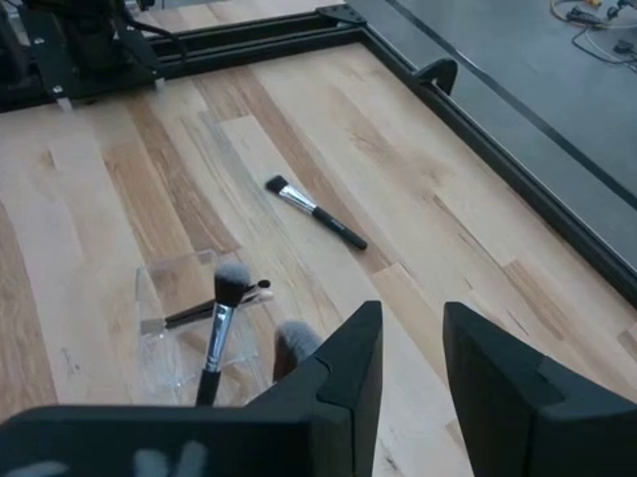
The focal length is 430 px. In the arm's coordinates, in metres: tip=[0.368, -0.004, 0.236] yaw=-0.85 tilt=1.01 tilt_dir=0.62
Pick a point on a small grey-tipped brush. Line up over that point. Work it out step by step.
Small grey-tipped brush: pixel (297, 340)
Going straight down, the gripper lands at: (332, 475)
Offset right in the picture ~ -0.031 m
Offset up in the picture ~ 0.045 m
Picture right, in the arm's axes = (cos(yaw), sin(yaw)) = (cos(-0.85), sin(-0.85)) = (0.660, -0.751)
Picture up, in the arm's axes = (-sin(yaw), cos(yaw)) = (0.751, 0.660)
Move = offset right * picture right + offset up * picture up = -0.031 * (0.660, -0.751) + 0.045 * (0.751, 0.660) = (0.013, 0.053) m
Goal = tip + move = (0.368, -0.004) + (0.013, 0.053) = (0.381, 0.049) m
Distance to move = sqrt(0.013**2 + 0.053**2) = 0.055 m
Already lined up (within 0.02 m)? 0.055 >= 0.02, so no
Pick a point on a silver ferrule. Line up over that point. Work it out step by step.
Silver ferrule: pixel (224, 312)
Going straight down, the gripper lands at: (332, 475)
Offset right in the picture ~ -0.077 m
Offset up in the picture ~ 0.072 m
Picture right, in the arm's axes = (cos(yaw), sin(yaw)) = (cos(-0.85), sin(-0.85)) = (0.660, -0.751)
Picture up, in the arm's axes = (-sin(yaw), cos(yaw)) = (0.751, 0.660)
Move = offset right * picture right + offset up * picture up = -0.077 * (0.660, -0.751) + 0.072 * (0.751, 0.660) = (0.003, 0.105) m
Goal = tip + move = (0.368, -0.004) + (0.003, 0.105) = (0.371, 0.101) m
Distance to move = sqrt(0.003**2 + 0.105**2) = 0.105 m
Already lined up (within 0.02 m)? 0.105 >= 0.02, so no
